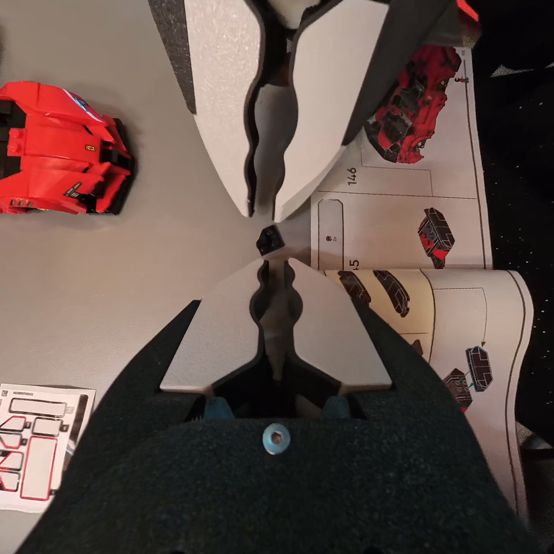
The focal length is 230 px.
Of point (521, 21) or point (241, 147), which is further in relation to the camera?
point (521, 21)

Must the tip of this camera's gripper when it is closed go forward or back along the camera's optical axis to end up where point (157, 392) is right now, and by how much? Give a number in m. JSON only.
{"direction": "back", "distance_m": 0.081}

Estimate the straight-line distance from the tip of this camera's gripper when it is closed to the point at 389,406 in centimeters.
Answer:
9.9

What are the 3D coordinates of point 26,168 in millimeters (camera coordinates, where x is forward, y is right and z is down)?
(123, -133, -58)

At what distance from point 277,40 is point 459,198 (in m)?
0.15

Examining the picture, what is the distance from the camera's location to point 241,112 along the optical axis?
3.75 inches

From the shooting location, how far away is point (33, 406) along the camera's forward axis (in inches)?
5.30

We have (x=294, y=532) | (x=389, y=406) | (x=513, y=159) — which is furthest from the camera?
(x=513, y=159)

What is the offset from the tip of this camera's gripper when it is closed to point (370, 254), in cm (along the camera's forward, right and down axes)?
(1.0, 6.2, -0.6)

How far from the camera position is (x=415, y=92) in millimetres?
170

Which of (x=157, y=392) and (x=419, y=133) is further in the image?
(x=419, y=133)

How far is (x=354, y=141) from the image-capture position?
163 mm

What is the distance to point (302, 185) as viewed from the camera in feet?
0.37

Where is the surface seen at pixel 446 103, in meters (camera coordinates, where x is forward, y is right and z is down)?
(0.171, 0.124, -0.127)

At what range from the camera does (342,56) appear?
3.13 inches

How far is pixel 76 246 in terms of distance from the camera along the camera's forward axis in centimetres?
14.5

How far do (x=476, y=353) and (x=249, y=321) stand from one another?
140 mm

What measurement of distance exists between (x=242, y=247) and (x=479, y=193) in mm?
170

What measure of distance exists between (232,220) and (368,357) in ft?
0.39

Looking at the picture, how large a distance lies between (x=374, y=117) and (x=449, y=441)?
19.1cm

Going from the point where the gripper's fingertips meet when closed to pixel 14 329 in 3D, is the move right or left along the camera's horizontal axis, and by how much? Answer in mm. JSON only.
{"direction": "left", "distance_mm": 156}

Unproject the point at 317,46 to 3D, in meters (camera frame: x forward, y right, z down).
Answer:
(0.079, 0.014, -0.078)

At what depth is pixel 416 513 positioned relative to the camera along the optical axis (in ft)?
0.13

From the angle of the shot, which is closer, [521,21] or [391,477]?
[391,477]

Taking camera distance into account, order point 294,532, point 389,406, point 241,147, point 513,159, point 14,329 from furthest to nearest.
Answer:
point 513,159, point 14,329, point 241,147, point 389,406, point 294,532

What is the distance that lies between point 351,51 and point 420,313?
124 millimetres

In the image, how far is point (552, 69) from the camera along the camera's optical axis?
157 millimetres
